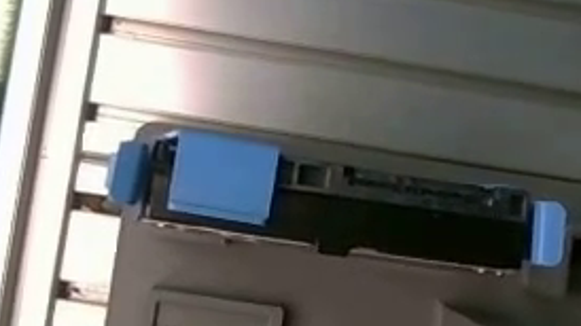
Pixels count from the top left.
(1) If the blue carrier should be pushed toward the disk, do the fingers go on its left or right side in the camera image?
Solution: left
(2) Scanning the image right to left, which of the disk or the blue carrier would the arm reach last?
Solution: the blue carrier
